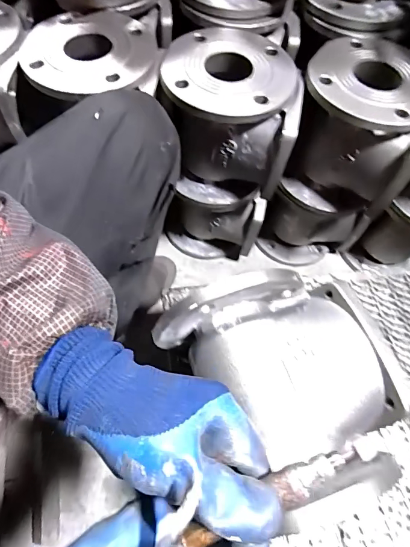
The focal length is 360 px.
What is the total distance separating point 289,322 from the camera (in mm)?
372

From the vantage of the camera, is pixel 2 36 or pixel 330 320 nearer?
pixel 330 320

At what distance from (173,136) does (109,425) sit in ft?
0.95

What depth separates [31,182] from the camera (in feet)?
1.08

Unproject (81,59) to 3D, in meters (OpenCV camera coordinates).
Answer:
(-0.164, -0.284, 0.440)

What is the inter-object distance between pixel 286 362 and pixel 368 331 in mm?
93

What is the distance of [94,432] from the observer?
19.4 centimetres

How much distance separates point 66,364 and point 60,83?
1.221 ft

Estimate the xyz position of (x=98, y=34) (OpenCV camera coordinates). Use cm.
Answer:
(-14.9, -33.2, 45.9)

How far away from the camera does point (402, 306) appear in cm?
54.9

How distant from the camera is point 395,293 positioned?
55.4 centimetres

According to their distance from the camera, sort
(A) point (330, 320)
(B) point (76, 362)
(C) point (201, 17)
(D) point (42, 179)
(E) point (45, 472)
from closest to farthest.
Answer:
1. (B) point (76, 362)
2. (D) point (42, 179)
3. (A) point (330, 320)
4. (C) point (201, 17)
5. (E) point (45, 472)

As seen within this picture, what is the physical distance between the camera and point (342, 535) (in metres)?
0.43

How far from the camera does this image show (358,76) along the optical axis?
454 mm

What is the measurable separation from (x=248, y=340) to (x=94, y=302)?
0.587 feet

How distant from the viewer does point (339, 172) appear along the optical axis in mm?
540

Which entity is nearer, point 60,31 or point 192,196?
point 60,31

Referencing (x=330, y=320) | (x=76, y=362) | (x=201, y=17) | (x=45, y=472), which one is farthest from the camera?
(x=45, y=472)

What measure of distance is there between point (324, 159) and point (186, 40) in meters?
0.27

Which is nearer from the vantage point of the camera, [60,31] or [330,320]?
[330,320]

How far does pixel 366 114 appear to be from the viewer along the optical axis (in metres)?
0.43

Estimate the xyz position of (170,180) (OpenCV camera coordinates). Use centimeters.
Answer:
(-3.9, -10.3, 37.9)

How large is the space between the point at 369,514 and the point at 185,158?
519 mm
